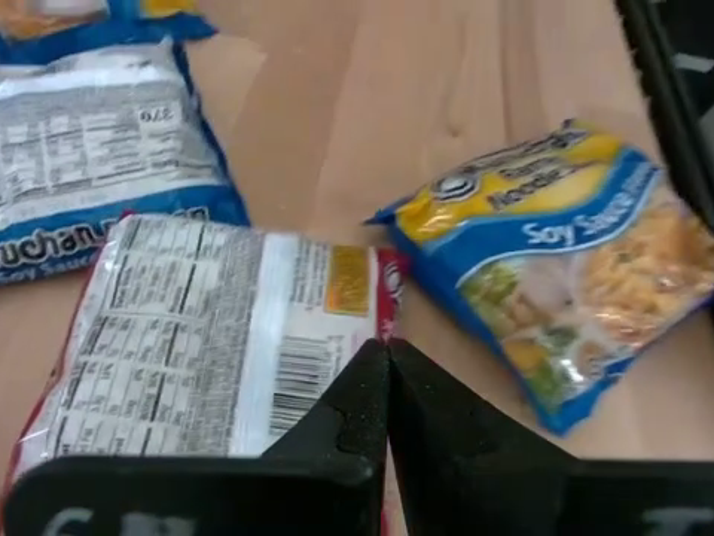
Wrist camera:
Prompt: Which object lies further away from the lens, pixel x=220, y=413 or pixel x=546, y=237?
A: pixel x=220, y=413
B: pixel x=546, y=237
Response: B

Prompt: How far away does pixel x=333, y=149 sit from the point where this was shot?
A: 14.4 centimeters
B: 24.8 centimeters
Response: B

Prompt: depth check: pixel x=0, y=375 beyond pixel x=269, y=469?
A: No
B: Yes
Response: B

